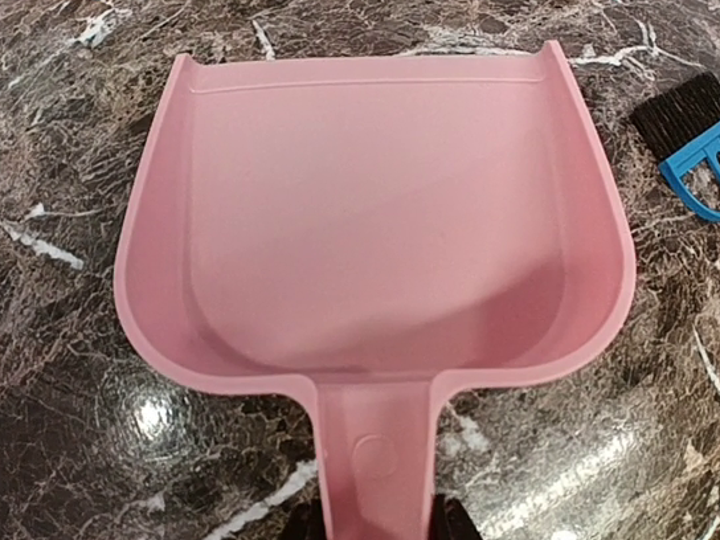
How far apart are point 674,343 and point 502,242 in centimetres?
11.6

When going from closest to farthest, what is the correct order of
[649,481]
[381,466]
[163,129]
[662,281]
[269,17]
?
1. [381,466]
2. [163,129]
3. [649,481]
4. [662,281]
5. [269,17]

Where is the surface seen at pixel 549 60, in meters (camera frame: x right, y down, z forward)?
(0.068, -0.076, 0.143)

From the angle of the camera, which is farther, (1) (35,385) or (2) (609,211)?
(1) (35,385)

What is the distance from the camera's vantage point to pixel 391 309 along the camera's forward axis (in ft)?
0.45

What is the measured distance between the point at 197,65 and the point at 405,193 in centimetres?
9.4

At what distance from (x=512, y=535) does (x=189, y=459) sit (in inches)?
5.06

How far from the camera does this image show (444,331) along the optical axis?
0.13 m

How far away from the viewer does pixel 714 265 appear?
0.19 meters

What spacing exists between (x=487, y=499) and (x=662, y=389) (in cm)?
9.5

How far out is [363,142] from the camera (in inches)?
5.85

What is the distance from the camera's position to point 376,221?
0.14m

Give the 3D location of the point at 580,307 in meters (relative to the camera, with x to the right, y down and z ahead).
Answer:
(0.062, 0.010, 0.118)

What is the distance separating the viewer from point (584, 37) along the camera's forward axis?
21.8cm

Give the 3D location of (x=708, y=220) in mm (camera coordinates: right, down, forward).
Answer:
(185, -28, 191)

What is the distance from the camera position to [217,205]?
5.66 inches

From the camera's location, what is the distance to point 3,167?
178 mm

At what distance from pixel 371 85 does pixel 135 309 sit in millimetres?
108

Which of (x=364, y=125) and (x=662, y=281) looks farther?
(x=662, y=281)

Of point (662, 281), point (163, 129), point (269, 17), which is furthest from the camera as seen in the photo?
point (269, 17)

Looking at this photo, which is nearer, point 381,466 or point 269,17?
point 381,466

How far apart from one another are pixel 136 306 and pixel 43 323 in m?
0.10

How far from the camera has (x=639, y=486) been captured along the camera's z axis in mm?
157
